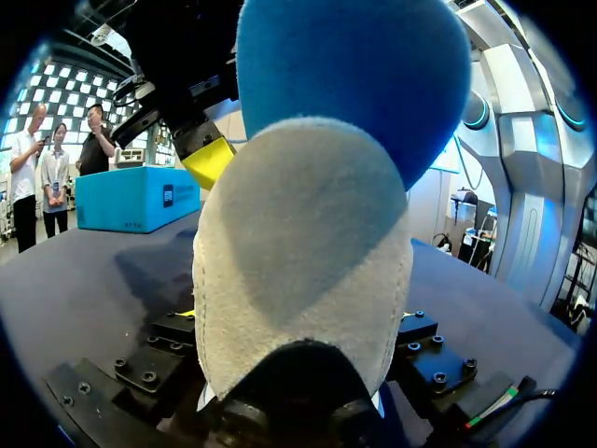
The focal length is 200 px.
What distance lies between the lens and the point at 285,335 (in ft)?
0.130

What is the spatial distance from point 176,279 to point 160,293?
0.034m

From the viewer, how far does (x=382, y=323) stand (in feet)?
0.139

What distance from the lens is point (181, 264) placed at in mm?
228

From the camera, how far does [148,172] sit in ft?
1.004

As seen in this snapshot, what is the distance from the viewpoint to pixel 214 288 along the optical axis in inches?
1.71

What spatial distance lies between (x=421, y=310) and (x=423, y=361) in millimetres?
152

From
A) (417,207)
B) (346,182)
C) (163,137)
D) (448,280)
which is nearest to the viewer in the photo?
(346,182)

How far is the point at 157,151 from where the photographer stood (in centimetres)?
381.0

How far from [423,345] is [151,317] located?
0.185 m

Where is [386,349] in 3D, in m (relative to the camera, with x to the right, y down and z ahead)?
(0.025, 0.033, 0.043)

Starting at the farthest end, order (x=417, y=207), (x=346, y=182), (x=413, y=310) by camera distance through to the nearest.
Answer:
(x=417, y=207) → (x=413, y=310) → (x=346, y=182)

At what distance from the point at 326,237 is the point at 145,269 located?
0.258m

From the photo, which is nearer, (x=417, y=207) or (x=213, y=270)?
(x=213, y=270)

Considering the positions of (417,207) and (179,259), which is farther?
(417,207)

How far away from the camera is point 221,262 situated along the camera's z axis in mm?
43

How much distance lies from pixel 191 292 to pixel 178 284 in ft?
0.083

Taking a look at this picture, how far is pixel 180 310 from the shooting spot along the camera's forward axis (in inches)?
5.56

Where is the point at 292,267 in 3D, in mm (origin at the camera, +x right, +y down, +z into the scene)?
(-1, 8, 41)

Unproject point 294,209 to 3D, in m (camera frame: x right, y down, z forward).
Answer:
(-0.001, -0.004, 0.041)

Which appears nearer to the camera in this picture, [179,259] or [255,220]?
[255,220]

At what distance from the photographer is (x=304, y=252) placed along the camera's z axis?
4.1 cm

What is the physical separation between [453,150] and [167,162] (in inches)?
222.71
